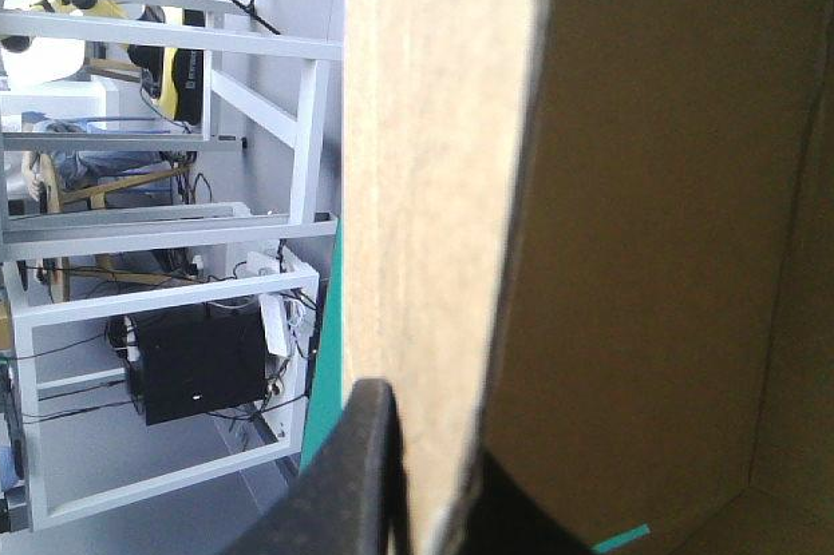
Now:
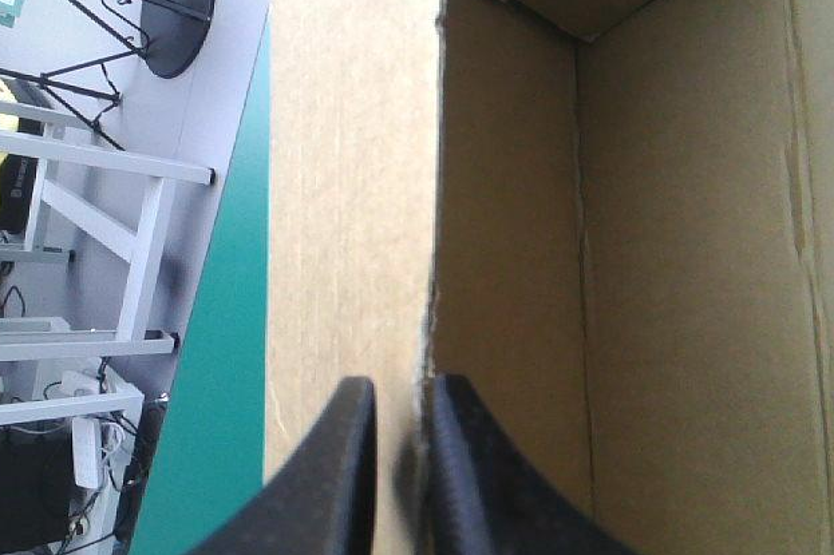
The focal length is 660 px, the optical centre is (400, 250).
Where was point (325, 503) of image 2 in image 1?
on the gripper
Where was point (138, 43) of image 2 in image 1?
out of view
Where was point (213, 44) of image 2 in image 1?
out of view
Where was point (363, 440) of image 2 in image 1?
on the gripper
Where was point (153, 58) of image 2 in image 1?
out of view
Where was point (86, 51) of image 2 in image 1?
out of view
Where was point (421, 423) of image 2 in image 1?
moved
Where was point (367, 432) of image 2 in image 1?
on the gripper
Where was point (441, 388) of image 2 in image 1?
on the gripper
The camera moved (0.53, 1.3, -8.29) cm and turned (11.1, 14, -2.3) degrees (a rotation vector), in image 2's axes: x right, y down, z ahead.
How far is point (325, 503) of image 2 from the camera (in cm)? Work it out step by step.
In image 1: it moves with the camera, so can't triangulate
Estimated depth: about 7.6 cm
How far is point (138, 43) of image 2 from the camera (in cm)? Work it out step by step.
In image 1: out of view, so can't triangulate
Estimated depth: about 224.6 cm
